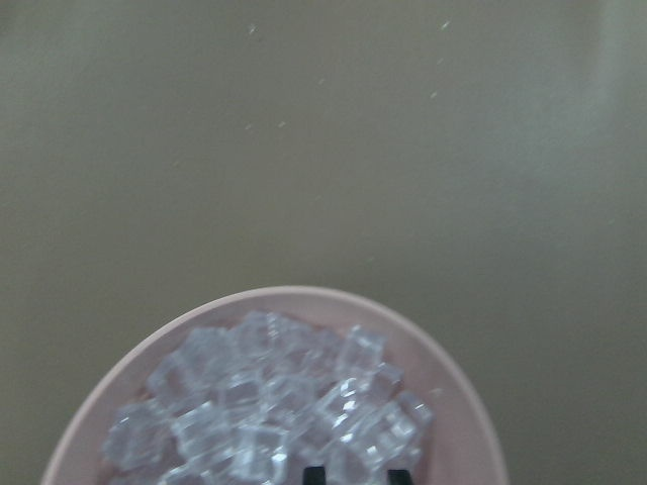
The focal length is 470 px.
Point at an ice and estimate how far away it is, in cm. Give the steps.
Pixel: (137, 434)
Edges: (113, 424), (164, 446)
Apparent size = sqrt((164 - 113)**2 + (446 - 424)**2) = 56 px
True size ~ 2.6 cm
Depth = focal length * true size / apparent size = 470 * 2.6 / 56 = 21.8 cm
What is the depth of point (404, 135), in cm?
36.9
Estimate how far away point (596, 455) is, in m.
0.33
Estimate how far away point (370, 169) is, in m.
0.36
